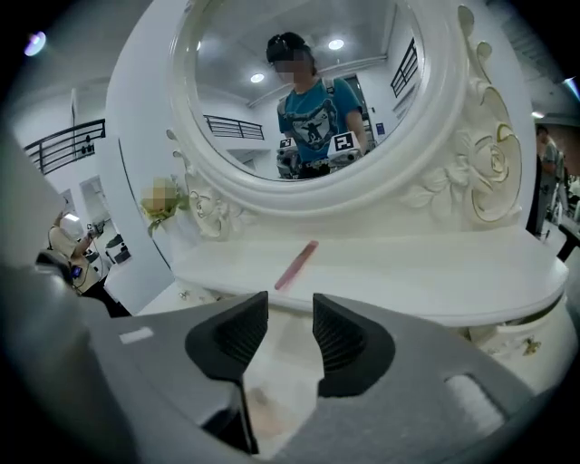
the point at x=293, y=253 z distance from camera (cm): 20.8
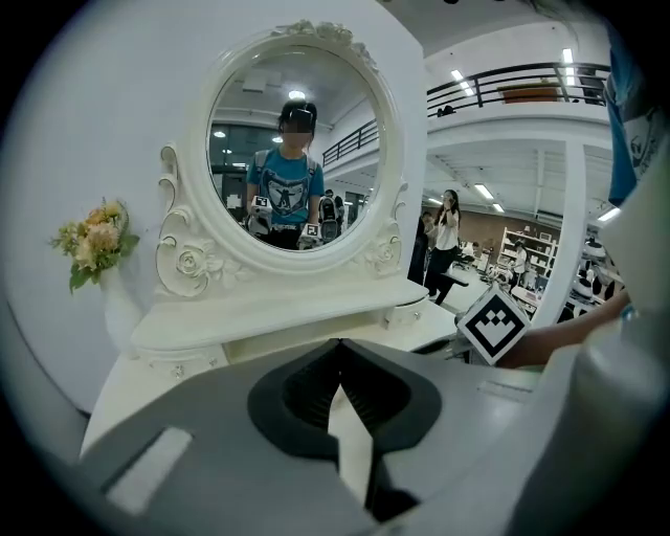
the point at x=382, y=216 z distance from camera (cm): 44.0
